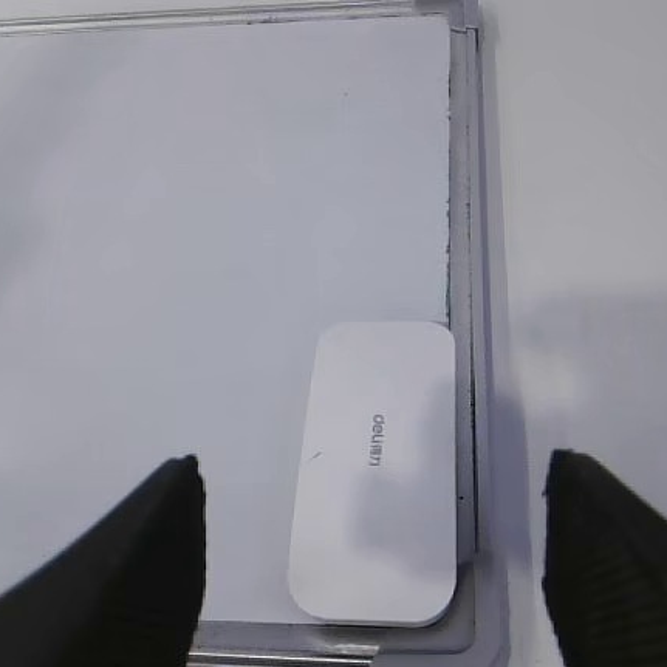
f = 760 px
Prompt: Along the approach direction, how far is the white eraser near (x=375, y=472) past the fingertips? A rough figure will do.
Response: About 15 centimeters along the axis.

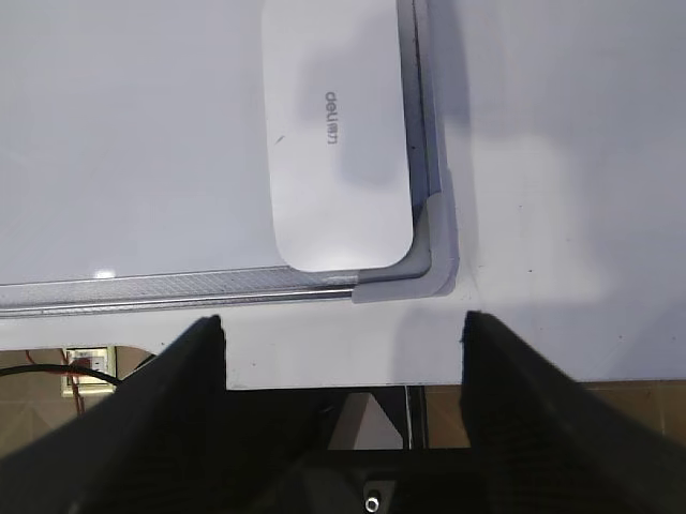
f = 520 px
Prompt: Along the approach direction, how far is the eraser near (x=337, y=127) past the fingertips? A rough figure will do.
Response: About 13 centimeters along the axis.

